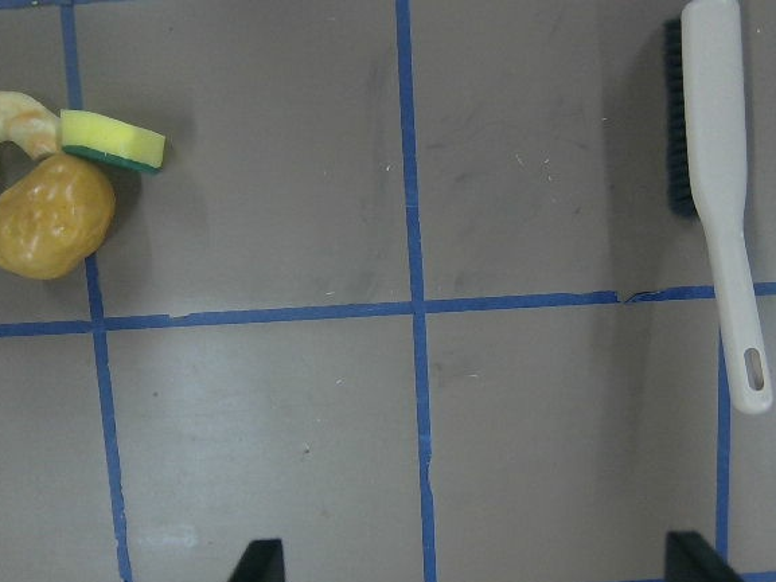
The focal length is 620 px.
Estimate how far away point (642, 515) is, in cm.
50.3
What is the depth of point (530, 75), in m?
0.456
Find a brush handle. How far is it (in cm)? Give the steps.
Position in the image: (751, 389)
Edges: (726, 230), (754, 413)
Apparent span = sqrt((754 - 726)^2 + (413 - 230)^2) = 185 px
True span ≈ 12.1 cm
Depth = focal length * true span / apparent span = 620 * 12.1 / 185 = 40.6 cm
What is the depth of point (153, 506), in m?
0.494
